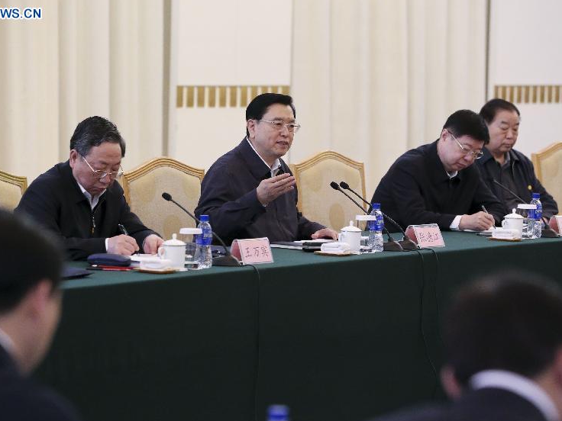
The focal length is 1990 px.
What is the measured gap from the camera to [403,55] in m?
12.5

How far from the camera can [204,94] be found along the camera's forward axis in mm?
10941

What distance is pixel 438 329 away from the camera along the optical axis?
21.8 ft

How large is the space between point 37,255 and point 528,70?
11.9 m

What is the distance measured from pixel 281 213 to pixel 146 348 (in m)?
2.50

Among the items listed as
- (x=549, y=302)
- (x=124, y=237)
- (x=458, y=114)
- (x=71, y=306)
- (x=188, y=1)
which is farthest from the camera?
(x=188, y=1)

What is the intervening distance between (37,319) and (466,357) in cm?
56

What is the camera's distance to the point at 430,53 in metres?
12.8

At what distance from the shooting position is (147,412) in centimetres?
512

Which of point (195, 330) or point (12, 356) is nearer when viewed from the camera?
point (12, 356)

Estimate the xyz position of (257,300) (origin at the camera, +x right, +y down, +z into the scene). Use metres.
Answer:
(-0.07, 0.25, 5.64)

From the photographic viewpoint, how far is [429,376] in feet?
21.5

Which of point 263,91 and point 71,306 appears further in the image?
point 263,91

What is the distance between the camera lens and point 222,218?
7127 millimetres

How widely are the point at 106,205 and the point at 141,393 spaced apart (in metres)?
1.75

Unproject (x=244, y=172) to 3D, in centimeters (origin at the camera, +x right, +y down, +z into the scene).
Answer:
(-14, -14, 753)

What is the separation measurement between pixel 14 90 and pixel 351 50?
10.1ft

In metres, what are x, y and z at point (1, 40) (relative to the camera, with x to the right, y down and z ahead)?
(-1.33, -0.81, 9.49)

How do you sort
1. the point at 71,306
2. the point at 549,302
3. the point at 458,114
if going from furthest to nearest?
the point at 458,114 > the point at 71,306 > the point at 549,302

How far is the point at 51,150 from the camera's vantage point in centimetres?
984

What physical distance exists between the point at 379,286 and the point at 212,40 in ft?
15.8

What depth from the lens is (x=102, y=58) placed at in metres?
10.1

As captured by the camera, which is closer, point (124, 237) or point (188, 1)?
point (124, 237)
